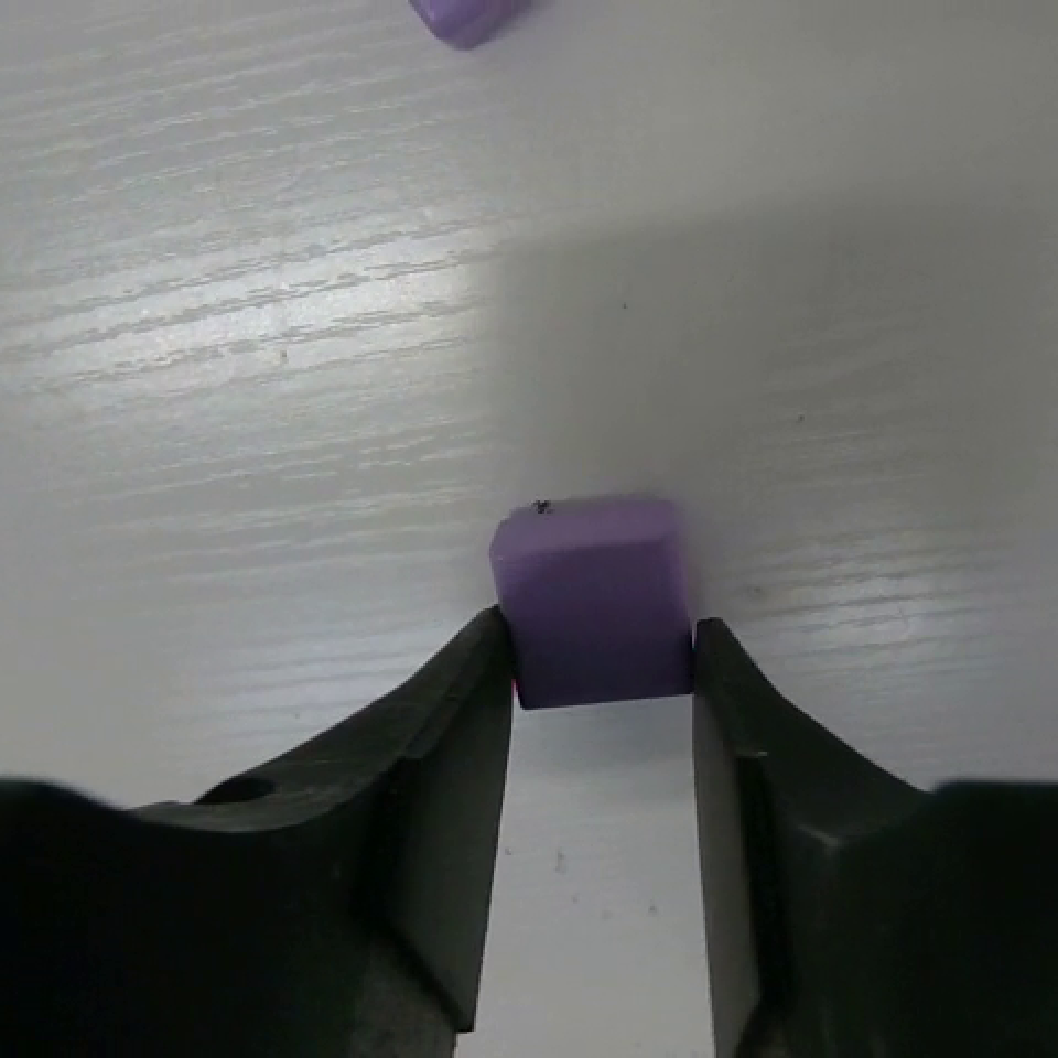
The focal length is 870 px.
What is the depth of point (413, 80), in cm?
12.1
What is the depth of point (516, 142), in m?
0.12
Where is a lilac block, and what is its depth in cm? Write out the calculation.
Pixel: (589, 574)
Endpoints: (582, 502), (601, 699)
Apparent span = sqrt((601 - 582)**2 + (699 - 502)**2) = 198 px
Actual span ~ 3.2 cm
Depth = focal length * actual span / apparent span = 870 * 3.2 / 198 = 14.1 cm
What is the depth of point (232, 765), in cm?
16.6
